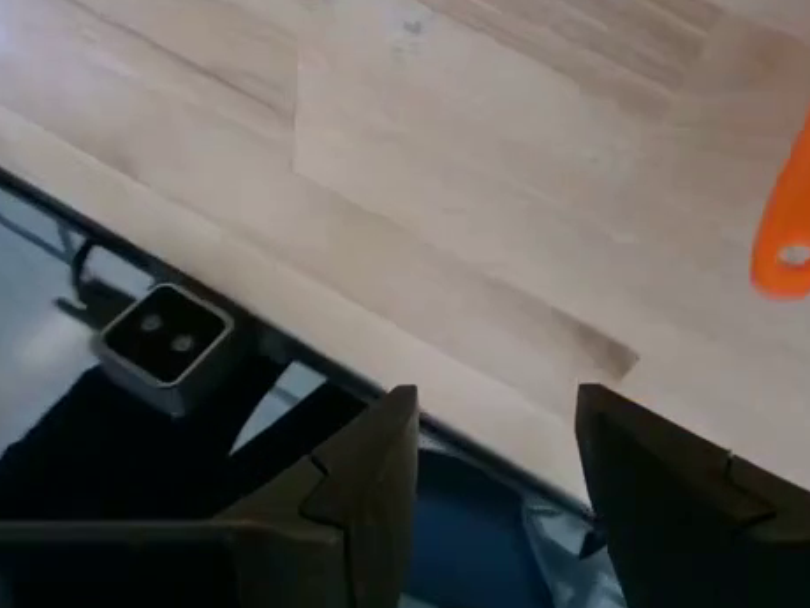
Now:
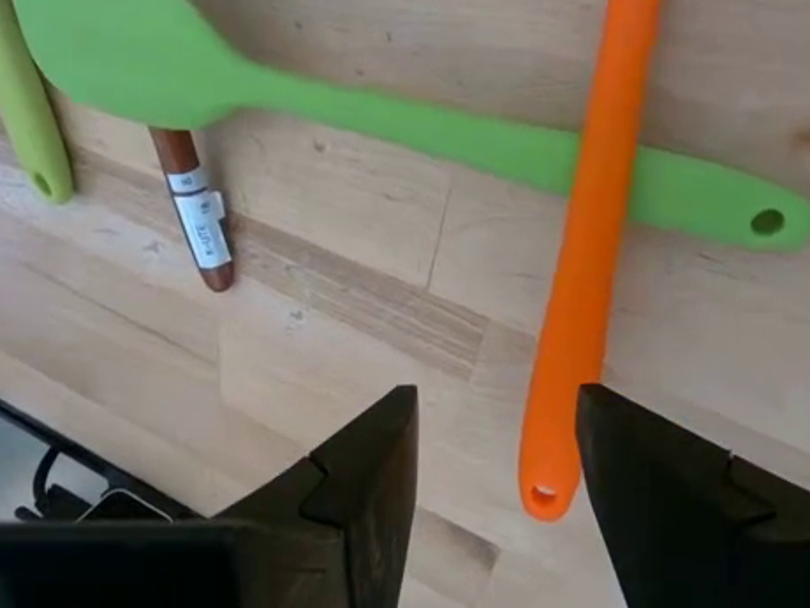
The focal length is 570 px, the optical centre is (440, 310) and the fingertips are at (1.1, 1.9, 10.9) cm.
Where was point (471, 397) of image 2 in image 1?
[658, 145]
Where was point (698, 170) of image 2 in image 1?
out of view
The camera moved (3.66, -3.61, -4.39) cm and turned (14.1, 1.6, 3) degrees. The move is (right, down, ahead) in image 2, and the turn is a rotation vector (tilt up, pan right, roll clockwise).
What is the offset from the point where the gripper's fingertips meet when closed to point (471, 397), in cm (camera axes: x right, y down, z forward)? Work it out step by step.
Same point in image 1: (658, 145)
Lens distortion: small
Corrected for the turn = (658, 145) rotated by (-14.1, -1.6, -3) degrees = (627, 280)
Disparity in x = 627 - 471 = 156 px
Pixels from centre = 627 - 440 = 187 px
Depth = (focal length × move right - pixels from centre × move ahead) / disparity = (570 × 3.66 - 187 × (-4.39)) / 156 = (2086.2 - (-820.93)) / 156 = 2907.13 / 156 = 18.6 cm
Right of the camera = (x - centre x) × depth / focal length = (471 - 440) × 18.6 / 570 = 1.0 cm
Down from the camera = (y - centre y) × depth / focal length = (397 - 310) × 18.6 / 570 = 2.8 cm
Offset = (right, down, depth) - fingertips = (1.0, 2.8, 18.6) - (1.1, 1.9, 10.9) = (-0.1, 0.9, 7.7) cm
If I closed now, would that point be between the fingertips? no
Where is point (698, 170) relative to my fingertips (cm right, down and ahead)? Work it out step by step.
Same point in image 1: out of view, so can't triangulate
Depth ≈ 12.1 cm
Right of the camera = (x - centre x) × depth / focal length = (698 - 440) × 12.1 / 570 = 5.5 cm
Down from the camera = (y - centre y) × depth / focal length = (170 - 310) × 12.1 / 570 = -3.0 cm
Offset = (right, down, depth) - fingertips = (5.5, -3.0, 12.1) - (1.1, 1.9, 10.9) = (4.4, -4.9, 1.2) cm
If I closed now, would that point be between the fingertips? no
